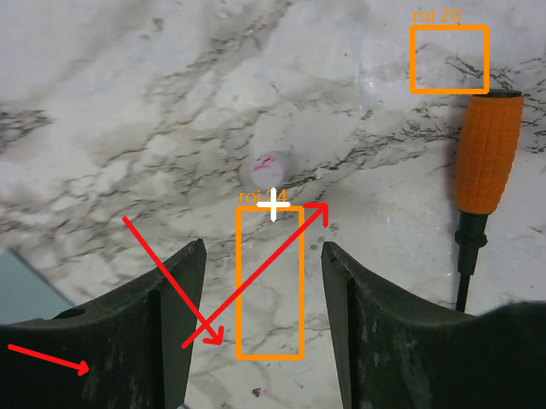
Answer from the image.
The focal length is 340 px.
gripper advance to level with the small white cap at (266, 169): 0.061 m
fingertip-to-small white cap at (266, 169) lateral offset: 0.001 m right
